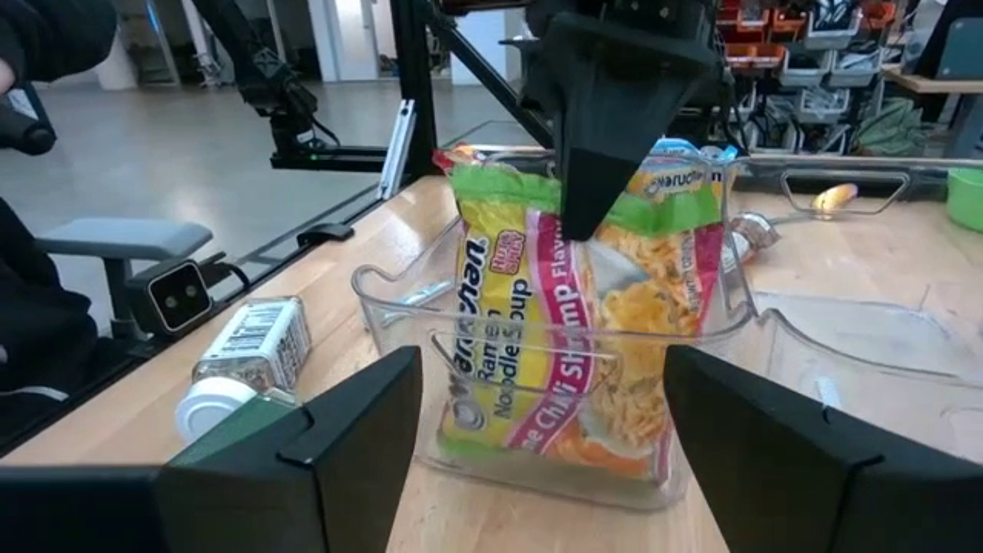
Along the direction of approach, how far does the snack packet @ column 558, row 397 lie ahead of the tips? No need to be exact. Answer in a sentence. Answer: Depth-wise, along the approach, the snack packet lies in front of the fingers by 3in.
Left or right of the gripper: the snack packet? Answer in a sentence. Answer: Aligning the TCP with the snack packet requires a shift to the right.
